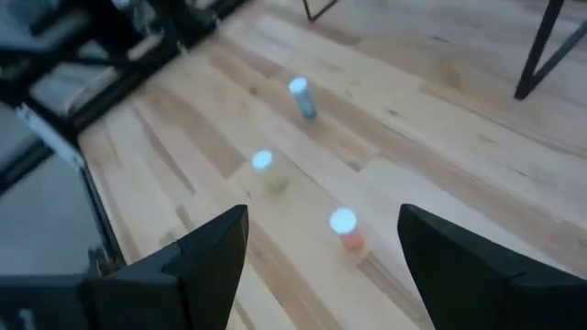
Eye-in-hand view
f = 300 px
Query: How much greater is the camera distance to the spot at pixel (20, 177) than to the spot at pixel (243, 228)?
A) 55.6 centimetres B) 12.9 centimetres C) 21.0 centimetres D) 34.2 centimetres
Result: A)
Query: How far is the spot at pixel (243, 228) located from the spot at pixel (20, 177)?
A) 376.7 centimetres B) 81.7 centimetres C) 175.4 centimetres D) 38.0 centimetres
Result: B)
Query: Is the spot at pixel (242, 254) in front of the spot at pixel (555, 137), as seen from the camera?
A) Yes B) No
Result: A)
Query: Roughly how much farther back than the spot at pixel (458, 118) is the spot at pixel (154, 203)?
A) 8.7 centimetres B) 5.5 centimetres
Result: A)
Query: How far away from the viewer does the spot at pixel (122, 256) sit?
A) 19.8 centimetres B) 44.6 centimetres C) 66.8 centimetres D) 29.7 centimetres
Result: B)
